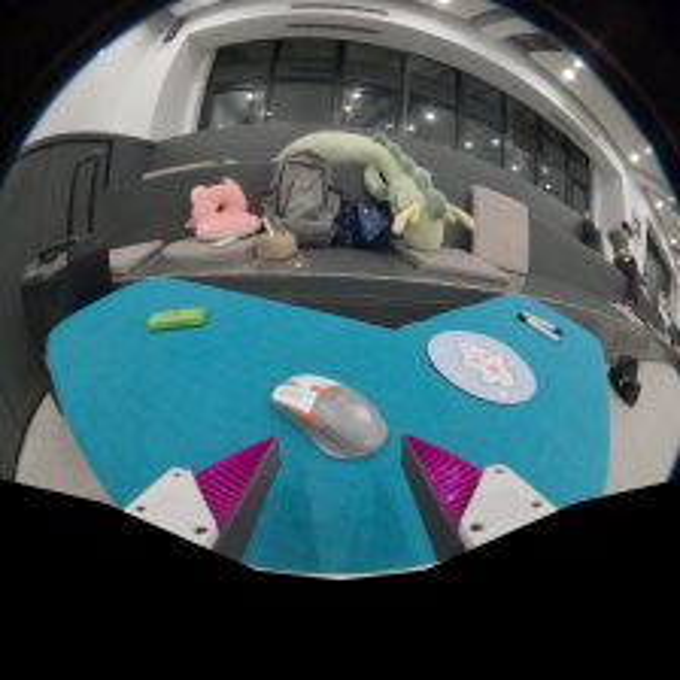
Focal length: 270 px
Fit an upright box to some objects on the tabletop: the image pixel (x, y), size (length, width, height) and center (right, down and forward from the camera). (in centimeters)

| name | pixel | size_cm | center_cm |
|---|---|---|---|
| gray computer mouse | [332, 414] | [11.3, 5.3, 3.6] | [-1.1, 7.3, 25.0] |

